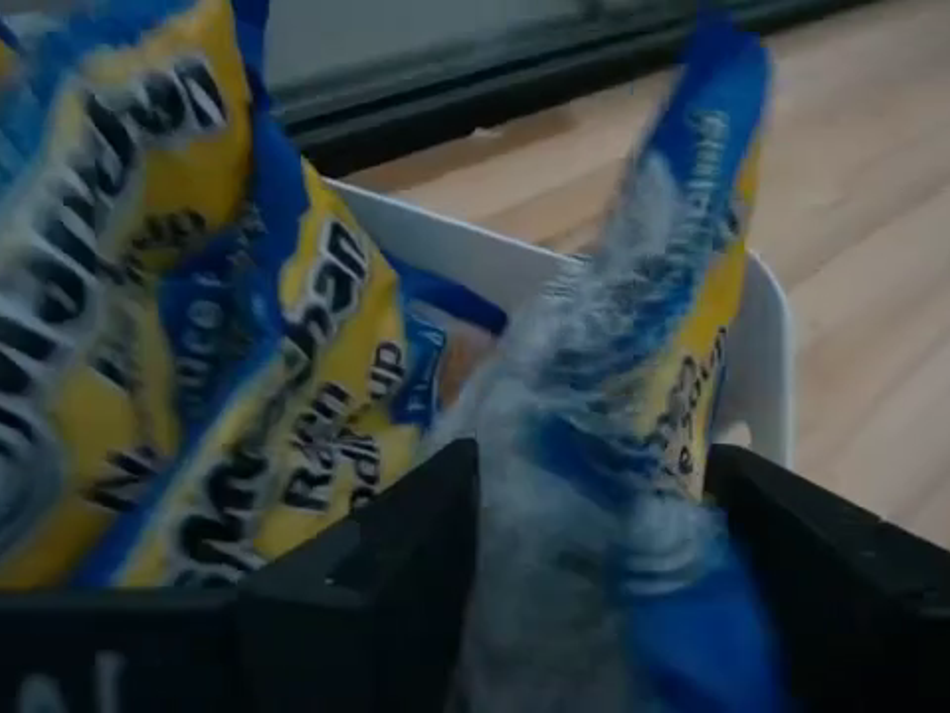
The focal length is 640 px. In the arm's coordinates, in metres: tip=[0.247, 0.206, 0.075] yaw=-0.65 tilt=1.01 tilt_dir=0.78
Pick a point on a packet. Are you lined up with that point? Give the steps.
Packet: at (325, 407)
Where the gripper would land, going straight down: (602, 473)
Offset right in the image: about -0.053 m
Offset up in the image: about 0.028 m
Image right, in the arm's axes = (cos(yaw), sin(yaw)) = (cos(-0.65), sin(-0.65)) = (0.796, -0.605)
Image up, in the arm's axes = (-sin(yaw), cos(yaw)) = (0.605, 0.796)
Move = offset right * image right + offset up * image up = -0.053 * (0.796, -0.605) + 0.028 * (0.605, 0.796) = (-0.025, 0.054) m
New position = tip + move = (0.247, 0.206) + (-0.025, 0.054) = (0.222, 0.260) m
Distance to move = sqrt((-0.025)^2 + 0.054^2) = 0.060 m
Lined up (within 0.02 m)? 0.060 >= 0.02, so no
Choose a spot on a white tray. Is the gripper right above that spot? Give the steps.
White tray: at (487, 260)
Where the gripper would land, going straight down: (602, 473)
Offset right in the image: about -0.019 m
Offset up in the image: about 0.083 m
Image right, in the arm's axes = (cos(yaw), sin(yaw)) = (cos(-0.65), sin(-0.65)) = (0.796, -0.605)
Image up, in the arm's axes = (-sin(yaw), cos(yaw)) = (0.605, 0.796)
Move = offset right * image right + offset up * image up = -0.019 * (0.796, -0.605) + 0.083 * (0.605, 0.796) = (0.035, 0.078) m
New position = tip + move = (0.247, 0.206) + (0.035, 0.078) = (0.282, 0.284) m
Distance to move = sqrt(0.035^2 + 0.078^2) = 0.085 m
Lined up (within 0.02 m)? 0.085 >= 0.02, so no
